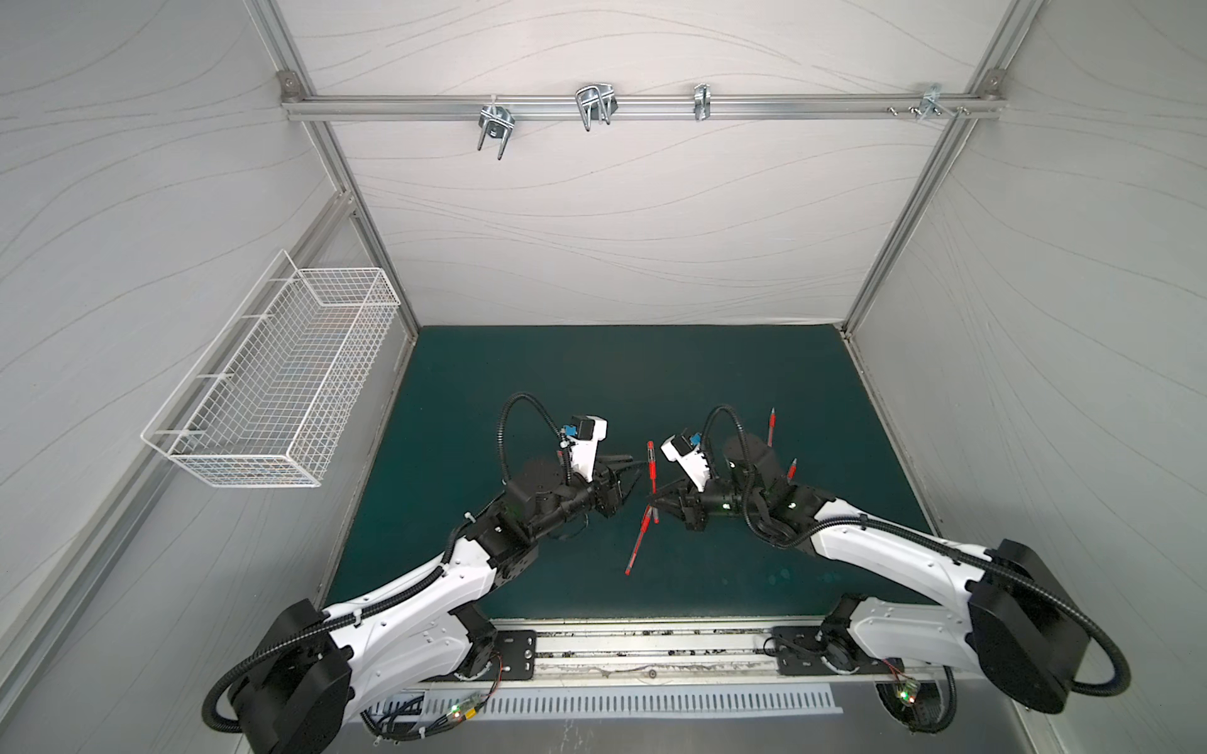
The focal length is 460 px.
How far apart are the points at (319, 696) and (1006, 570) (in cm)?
62.9
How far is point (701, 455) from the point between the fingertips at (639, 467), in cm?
10.5
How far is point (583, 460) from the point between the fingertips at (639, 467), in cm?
11.7
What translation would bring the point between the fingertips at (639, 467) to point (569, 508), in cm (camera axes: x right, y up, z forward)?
-10.3, -3.8, -9.4
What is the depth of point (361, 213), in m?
0.98
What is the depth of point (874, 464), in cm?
98.9
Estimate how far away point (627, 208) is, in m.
1.00
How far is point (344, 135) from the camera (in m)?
0.88
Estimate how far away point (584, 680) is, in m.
0.73
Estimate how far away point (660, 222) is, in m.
1.03
